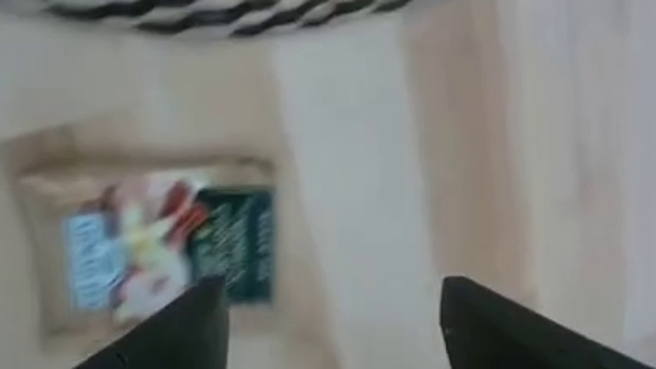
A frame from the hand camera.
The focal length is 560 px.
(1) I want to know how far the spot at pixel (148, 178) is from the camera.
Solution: roughly 7.0 inches
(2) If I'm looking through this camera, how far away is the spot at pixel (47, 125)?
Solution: roughly 6.4 inches
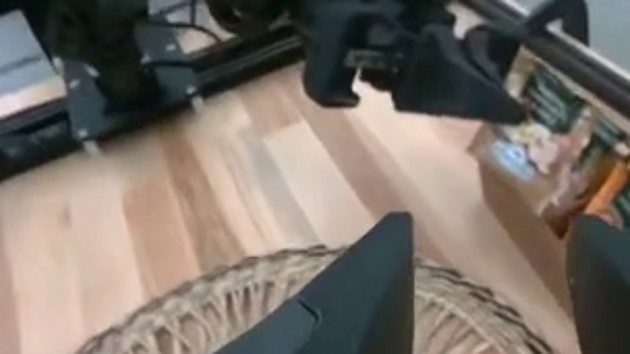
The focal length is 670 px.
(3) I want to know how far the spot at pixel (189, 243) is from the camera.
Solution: roughly 22.1 inches
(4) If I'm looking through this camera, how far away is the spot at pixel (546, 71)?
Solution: roughly 18.7 inches
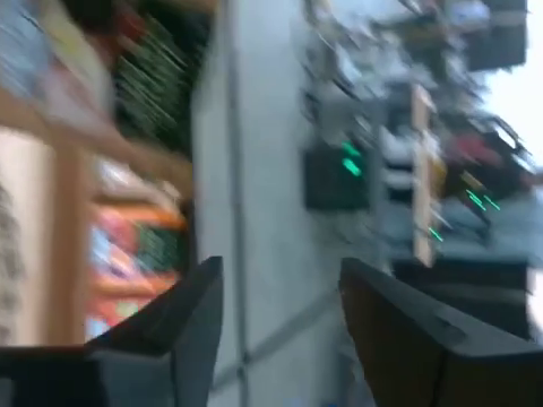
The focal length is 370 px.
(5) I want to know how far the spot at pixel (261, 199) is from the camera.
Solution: roughly 89.0 inches
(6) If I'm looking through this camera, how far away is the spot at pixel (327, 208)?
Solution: roughly 107.3 inches
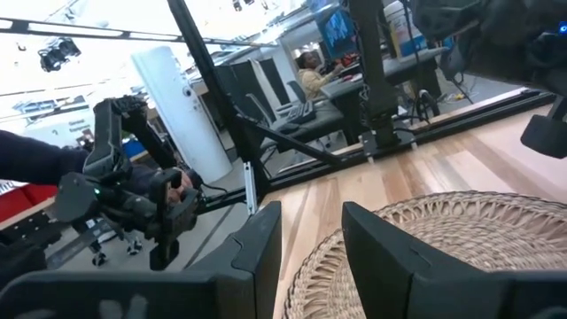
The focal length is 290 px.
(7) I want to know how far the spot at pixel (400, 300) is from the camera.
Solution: roughly 2.5 inches
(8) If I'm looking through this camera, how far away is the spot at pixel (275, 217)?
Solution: roughly 3.6 inches
